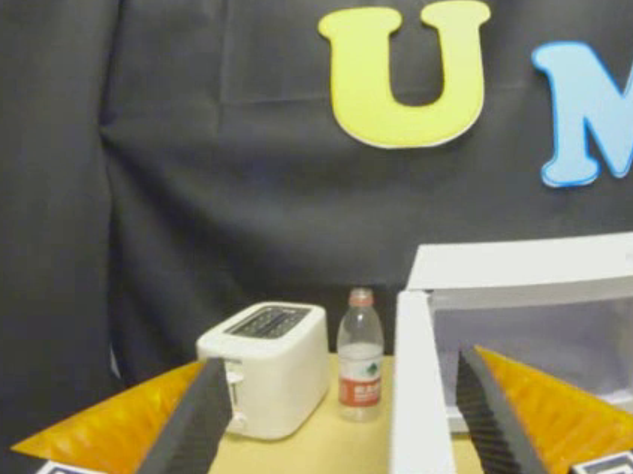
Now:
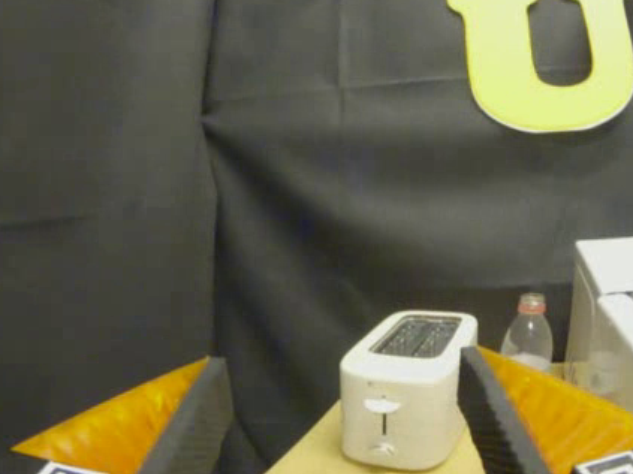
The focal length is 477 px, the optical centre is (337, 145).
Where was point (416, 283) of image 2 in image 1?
[284, 279]
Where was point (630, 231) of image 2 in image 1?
[472, 237]
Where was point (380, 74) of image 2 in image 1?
[254, 92]
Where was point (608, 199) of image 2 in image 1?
[457, 209]
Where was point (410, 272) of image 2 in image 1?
[279, 270]
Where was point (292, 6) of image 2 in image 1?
[184, 28]
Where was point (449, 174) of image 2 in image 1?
[310, 183]
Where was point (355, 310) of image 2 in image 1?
[231, 301]
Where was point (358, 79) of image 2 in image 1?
[234, 97]
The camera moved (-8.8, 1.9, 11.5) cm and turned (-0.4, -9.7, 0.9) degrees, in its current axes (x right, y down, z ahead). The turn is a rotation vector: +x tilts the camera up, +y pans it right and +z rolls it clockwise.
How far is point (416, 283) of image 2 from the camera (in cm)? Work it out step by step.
In image 1: (284, 279)
Lens distortion: too large to triangulate
Depth by eye ≈ 80.9 cm
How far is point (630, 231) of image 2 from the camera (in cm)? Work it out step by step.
In image 1: (472, 237)
Lens distortion: too large to triangulate
Depth by eye ≈ 69.6 cm
